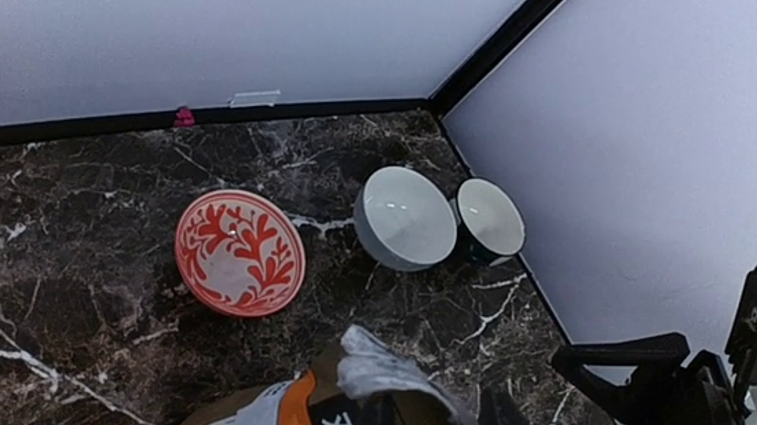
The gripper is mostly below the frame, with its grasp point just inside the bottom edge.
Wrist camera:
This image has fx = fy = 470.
The along-axis distance from the fingertips to the white bowl at 405,222 works out to 40.4 cm.
The distance separating the red-patterned bowl at 237,244 from the fingertips is 35.9 cm.
Lining my fingers up with the white bowl at 405,222 takes a sideways move of 3.2 cm left.
